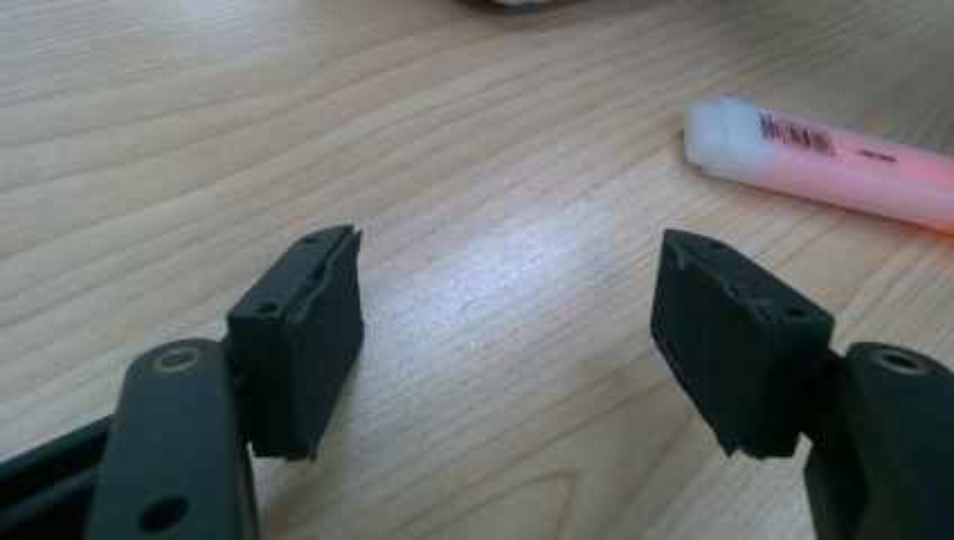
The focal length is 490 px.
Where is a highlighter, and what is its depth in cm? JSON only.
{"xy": [835, 165], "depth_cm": 14.0}
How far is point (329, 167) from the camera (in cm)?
12.5
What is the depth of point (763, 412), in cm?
6.9
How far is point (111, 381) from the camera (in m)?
0.092
